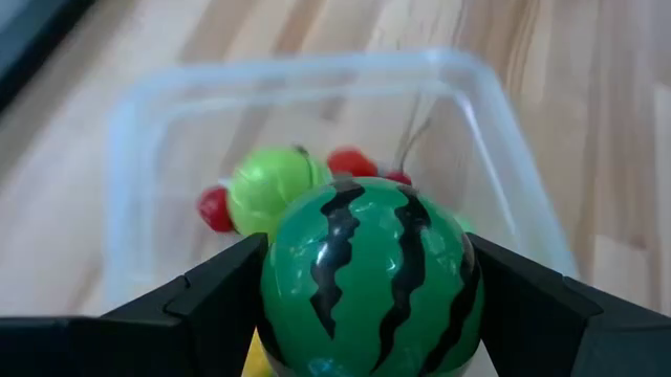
Compute the depth of the spot at (212, 161) in camera coordinates. Report lengths in m. A rough figure will do.
0.20 m
Locate a can and estimate the distance from the camera (m). Don't guess: give "not visible" if it isn't shown.
not visible
